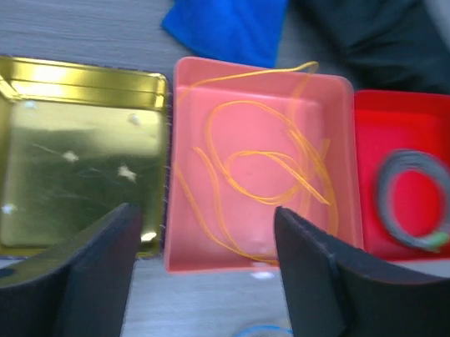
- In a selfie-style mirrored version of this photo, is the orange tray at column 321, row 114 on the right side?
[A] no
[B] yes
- A
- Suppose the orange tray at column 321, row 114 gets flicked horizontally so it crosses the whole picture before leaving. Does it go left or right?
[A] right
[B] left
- B
